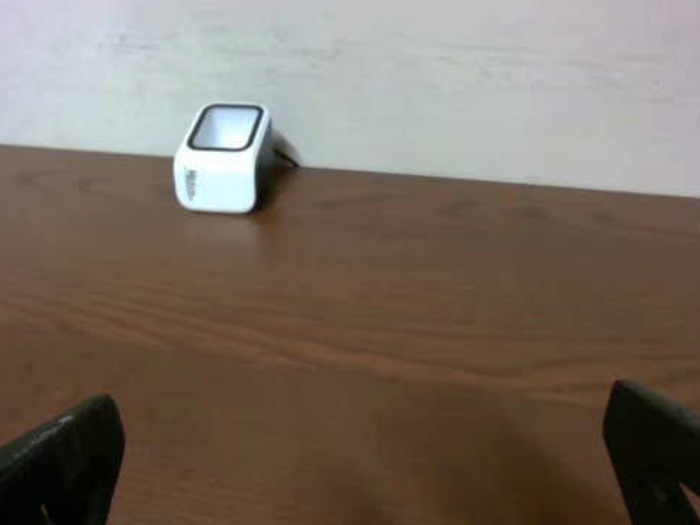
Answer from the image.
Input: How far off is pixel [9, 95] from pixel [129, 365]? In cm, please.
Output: 53cm
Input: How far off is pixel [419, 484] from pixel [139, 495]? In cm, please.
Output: 15cm
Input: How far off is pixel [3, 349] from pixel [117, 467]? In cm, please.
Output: 32cm
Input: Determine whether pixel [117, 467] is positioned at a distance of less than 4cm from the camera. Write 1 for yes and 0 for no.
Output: 0
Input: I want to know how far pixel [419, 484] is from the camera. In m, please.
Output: 0.25m
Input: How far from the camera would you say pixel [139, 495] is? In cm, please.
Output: 25cm
